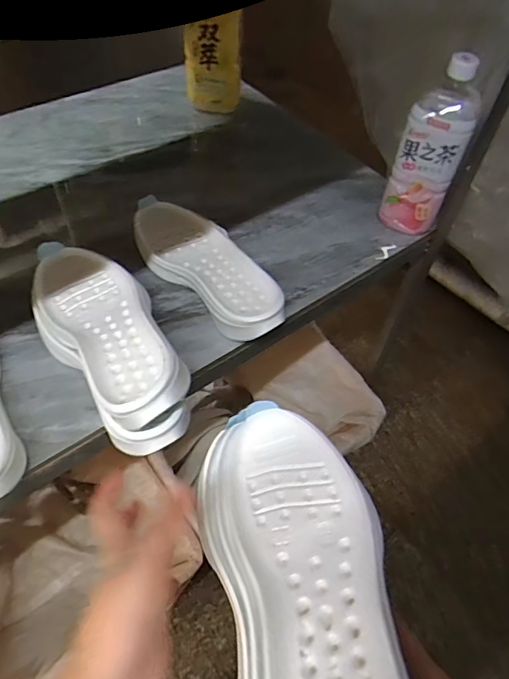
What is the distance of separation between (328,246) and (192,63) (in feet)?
1.402

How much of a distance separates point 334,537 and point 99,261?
1.285 ft

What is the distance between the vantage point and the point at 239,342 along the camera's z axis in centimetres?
55.4

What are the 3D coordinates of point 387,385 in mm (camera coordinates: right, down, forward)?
(468, 162, 1666)

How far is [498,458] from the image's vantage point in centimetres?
158.6

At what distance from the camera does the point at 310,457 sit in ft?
1.221

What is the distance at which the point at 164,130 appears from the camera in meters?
0.835

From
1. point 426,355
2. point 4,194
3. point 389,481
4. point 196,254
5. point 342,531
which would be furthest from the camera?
point 426,355

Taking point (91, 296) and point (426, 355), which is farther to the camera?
point (426, 355)

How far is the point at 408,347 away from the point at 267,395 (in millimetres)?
806

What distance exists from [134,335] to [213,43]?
58.3 cm

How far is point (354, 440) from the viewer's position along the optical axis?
98.4 cm

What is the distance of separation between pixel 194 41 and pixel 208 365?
0.585 meters

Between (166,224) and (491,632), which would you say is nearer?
(166,224)

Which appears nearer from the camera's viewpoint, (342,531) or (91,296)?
(342,531)

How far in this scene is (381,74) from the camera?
72.6 cm

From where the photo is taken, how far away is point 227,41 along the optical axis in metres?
0.790

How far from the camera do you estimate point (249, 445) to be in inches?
15.14

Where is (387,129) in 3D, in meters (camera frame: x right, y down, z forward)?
(0.205, -0.324, 0.733)

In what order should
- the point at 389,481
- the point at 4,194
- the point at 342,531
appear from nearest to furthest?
the point at 342,531 < the point at 4,194 < the point at 389,481

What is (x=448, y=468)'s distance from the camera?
4.928 feet

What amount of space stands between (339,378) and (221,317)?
573mm

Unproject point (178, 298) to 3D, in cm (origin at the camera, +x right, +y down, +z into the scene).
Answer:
(-9.7, -5.2, 60.2)
